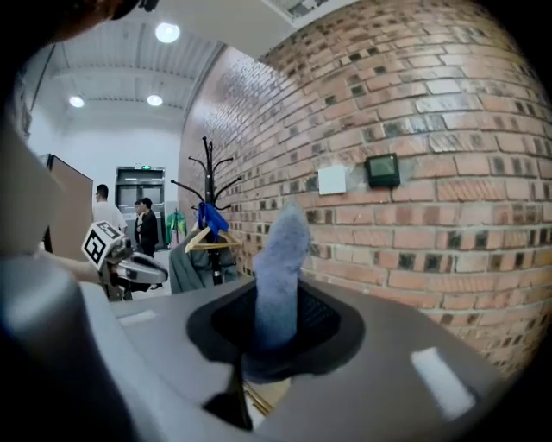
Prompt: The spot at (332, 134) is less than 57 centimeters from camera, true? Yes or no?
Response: Yes.

